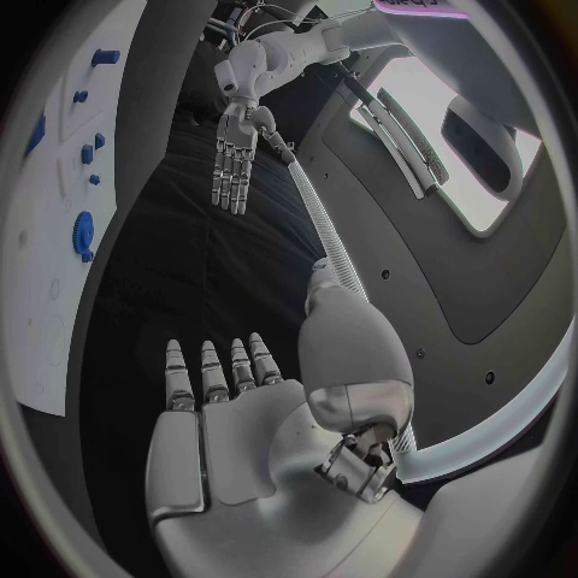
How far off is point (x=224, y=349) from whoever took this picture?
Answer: 597 mm or so.
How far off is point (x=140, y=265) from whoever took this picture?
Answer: 484 mm or so.
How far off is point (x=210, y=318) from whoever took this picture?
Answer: 619 mm or so.
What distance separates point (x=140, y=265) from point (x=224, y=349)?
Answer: 442 mm or so.
